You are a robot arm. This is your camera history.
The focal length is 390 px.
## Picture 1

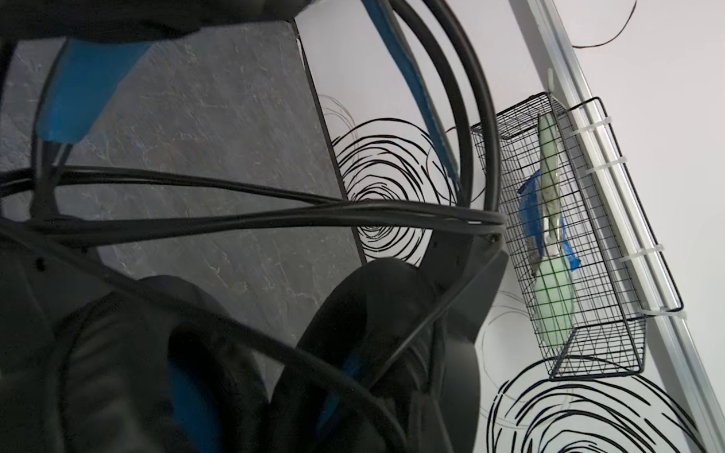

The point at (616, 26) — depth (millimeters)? From the viewpoint of this photo, the point at (616, 26) is 462 mm away.
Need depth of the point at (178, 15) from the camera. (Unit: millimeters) Seen from the camera, the point at (178, 15) lies at a depth of 68 mm.
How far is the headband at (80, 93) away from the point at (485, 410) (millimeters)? The headband at (80, 93) and the point at (485, 410) sit about 661 mm from each other.
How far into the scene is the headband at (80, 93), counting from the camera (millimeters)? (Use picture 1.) The headband at (80, 93) lies at roughly 138 mm from the camera.
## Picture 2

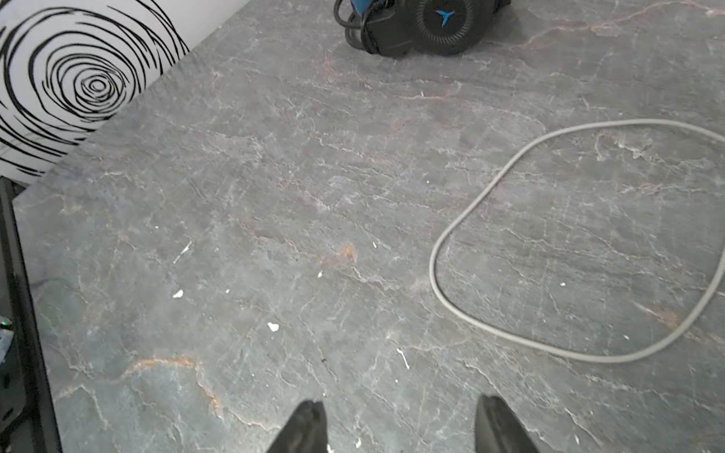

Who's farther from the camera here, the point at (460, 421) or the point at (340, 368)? Of the point at (460, 421) and the point at (340, 368), the camera is farther from the point at (340, 368).
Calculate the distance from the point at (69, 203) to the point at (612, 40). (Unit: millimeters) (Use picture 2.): Going straight from the point at (69, 203) to the point at (612, 40) covers 661 mm.
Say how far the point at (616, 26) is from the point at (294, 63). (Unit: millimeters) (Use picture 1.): The 3D distance between the point at (616, 26) and the point at (294, 63) comes to 525 mm.
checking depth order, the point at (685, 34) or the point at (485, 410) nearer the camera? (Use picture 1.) Weighing the point at (685, 34) against the point at (485, 410) for camera distance, the nearer is the point at (685, 34).
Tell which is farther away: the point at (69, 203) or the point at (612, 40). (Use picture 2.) Ranking the point at (69, 203) and the point at (612, 40) by depth, the farther comes out as the point at (69, 203).
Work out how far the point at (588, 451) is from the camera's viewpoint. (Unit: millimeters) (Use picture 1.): Measured from the camera, the point at (588, 451) is 542 mm away.
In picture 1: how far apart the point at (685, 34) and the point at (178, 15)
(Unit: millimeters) The segment joining the point at (685, 34) and the point at (178, 15) has a length of 581 mm.
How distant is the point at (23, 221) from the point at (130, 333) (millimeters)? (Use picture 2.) The point at (130, 333) and the point at (23, 221) sit about 300 mm from each other.
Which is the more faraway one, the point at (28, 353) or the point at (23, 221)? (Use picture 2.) Between the point at (28, 353) and the point at (23, 221), the more distant from the lens is the point at (23, 221).
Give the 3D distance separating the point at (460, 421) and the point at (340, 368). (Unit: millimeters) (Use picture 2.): Straight-line distance, the point at (460, 421) to the point at (340, 368): 93 mm.
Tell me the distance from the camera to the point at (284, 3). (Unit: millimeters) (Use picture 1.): The camera is separated from the point at (284, 3) by 77 mm.
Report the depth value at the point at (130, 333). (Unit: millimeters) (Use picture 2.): The point at (130, 333) has a depth from the camera of 392 mm.
